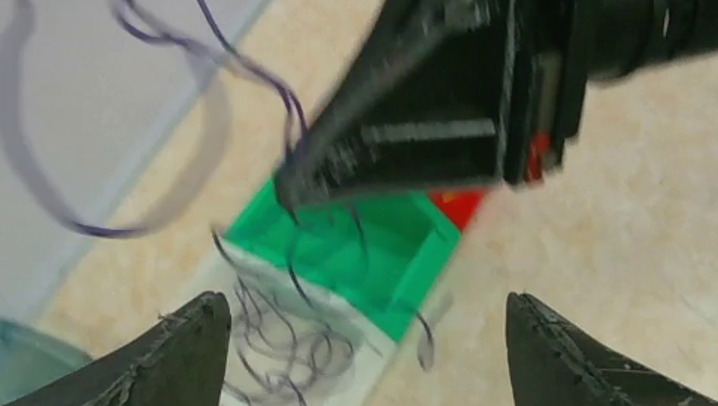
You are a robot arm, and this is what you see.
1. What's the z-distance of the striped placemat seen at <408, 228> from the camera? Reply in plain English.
I don't see the striped placemat anywhere in the frame.
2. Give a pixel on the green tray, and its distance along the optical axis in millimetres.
<381, 250>, 637 millimetres
